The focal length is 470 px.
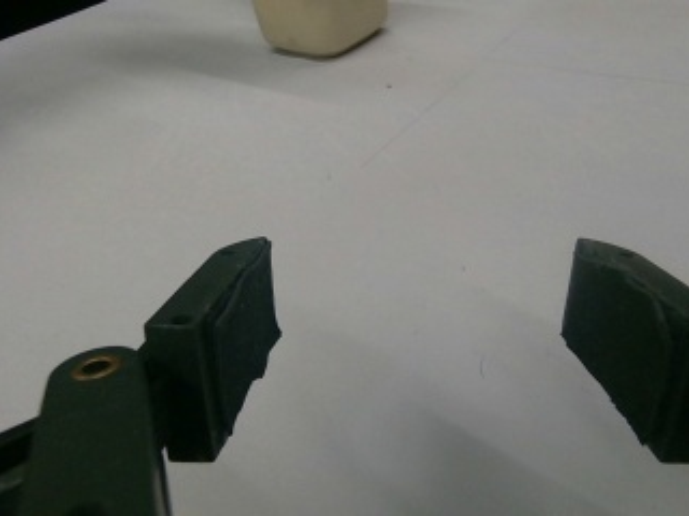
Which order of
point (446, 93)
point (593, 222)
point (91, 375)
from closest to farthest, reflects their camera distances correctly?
1. point (91, 375)
2. point (593, 222)
3. point (446, 93)

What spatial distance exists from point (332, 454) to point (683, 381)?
92 mm

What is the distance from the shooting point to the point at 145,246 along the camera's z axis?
21.7cm

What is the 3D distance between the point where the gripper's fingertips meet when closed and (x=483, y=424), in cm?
4.8

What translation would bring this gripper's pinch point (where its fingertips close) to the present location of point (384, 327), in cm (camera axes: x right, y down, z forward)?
(-0.4, 1.5, 4.9)

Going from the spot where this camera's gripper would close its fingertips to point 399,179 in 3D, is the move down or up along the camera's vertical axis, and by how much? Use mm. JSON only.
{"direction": "up", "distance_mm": 45}

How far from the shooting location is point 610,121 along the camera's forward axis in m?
0.223

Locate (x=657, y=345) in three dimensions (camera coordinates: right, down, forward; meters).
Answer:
(0.051, 0.014, 0.072)

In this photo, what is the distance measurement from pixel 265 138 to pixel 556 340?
191 millimetres

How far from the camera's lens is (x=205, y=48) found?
39.7 cm

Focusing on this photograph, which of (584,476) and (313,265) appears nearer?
(584,476)

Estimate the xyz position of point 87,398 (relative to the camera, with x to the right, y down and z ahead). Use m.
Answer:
(-0.034, 0.019, 0.064)

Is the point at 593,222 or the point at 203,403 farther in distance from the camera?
the point at 593,222

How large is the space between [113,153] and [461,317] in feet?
0.763

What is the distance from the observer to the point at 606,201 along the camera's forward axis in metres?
0.184

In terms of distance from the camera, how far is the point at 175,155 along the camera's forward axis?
272mm

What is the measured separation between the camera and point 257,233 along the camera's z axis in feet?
0.686

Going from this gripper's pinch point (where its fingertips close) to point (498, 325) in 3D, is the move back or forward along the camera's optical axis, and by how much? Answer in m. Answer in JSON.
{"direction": "forward", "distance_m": 0.041}

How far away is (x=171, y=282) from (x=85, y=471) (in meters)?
0.150

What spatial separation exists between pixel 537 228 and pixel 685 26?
0.225 metres

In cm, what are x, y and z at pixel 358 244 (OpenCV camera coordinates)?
(0.6, -0.6, 19.2)

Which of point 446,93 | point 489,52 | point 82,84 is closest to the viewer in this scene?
point 446,93

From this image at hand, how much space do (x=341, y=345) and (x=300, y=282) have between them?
0.035 m

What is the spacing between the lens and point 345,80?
1.007 feet

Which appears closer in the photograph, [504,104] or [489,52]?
[504,104]

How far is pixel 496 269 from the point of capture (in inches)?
6.65

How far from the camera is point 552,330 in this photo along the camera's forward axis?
0.481 feet
